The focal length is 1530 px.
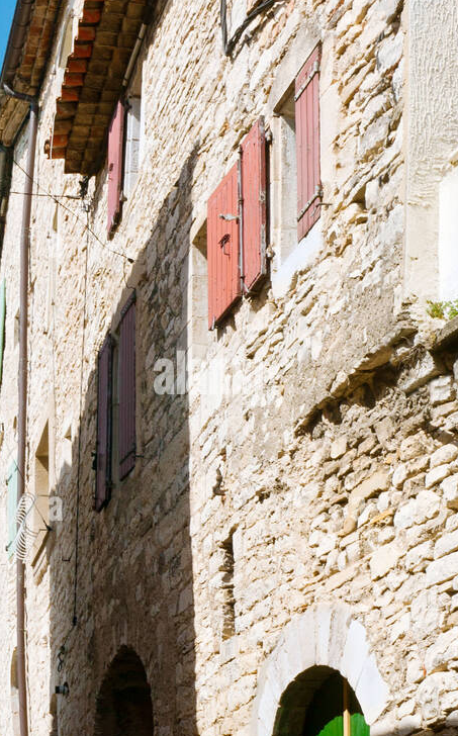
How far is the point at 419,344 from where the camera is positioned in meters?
6.19

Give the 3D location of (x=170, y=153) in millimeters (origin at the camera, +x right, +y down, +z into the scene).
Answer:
(-399, -1458, 10464)

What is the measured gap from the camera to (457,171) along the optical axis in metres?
6.28

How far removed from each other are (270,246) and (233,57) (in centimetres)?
144

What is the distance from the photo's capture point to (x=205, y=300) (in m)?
9.47

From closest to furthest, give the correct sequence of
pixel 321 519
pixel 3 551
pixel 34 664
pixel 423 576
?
pixel 423 576 < pixel 321 519 < pixel 34 664 < pixel 3 551

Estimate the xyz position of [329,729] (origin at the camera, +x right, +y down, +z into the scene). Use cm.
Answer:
(48, 172, 723)

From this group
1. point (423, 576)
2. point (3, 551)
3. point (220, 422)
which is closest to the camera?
point (423, 576)

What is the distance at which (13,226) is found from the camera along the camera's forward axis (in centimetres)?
1922

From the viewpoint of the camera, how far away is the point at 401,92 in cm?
654

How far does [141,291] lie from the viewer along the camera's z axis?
36.4ft

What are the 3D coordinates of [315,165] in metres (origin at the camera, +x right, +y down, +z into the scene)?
(0.42, -0.98, 7.44)

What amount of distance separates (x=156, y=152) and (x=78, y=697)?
15.1ft

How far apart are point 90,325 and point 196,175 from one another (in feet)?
12.4

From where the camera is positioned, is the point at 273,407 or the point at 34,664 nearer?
the point at 273,407

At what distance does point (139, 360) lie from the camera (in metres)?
11.0

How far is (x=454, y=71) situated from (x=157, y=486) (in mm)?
4471

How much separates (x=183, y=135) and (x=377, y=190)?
11.9ft

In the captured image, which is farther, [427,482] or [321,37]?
[321,37]

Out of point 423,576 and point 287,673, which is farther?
point 287,673

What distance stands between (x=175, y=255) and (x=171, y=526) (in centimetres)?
179

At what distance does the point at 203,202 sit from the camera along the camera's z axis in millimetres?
9458

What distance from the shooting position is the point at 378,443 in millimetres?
6599
